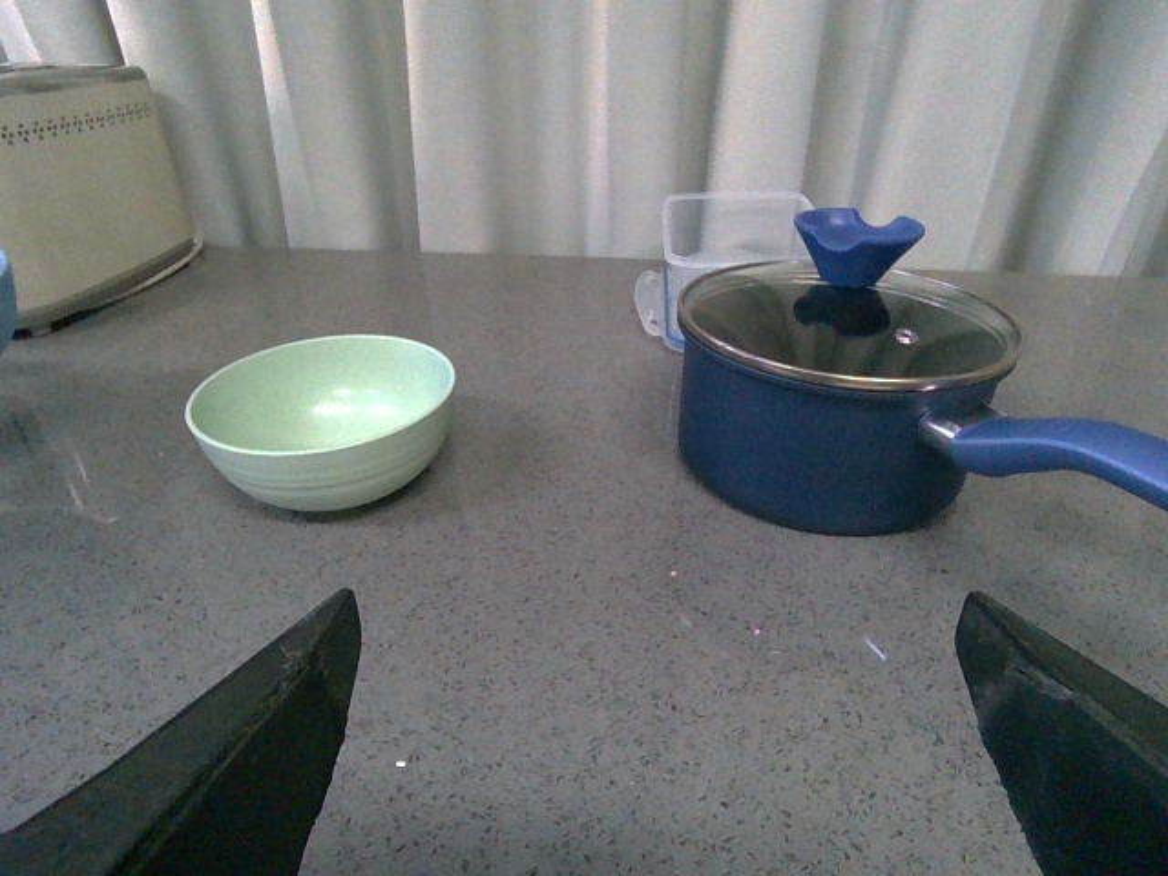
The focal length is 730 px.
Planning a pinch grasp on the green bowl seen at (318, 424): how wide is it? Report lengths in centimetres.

That'd be about 12.6 cm.

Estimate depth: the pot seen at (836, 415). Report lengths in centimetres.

Roughly 32.9 cm.

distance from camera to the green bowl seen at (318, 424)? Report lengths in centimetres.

44.0 cm, roughly.

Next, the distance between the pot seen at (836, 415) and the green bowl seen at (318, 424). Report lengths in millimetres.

Close to 297 mm.

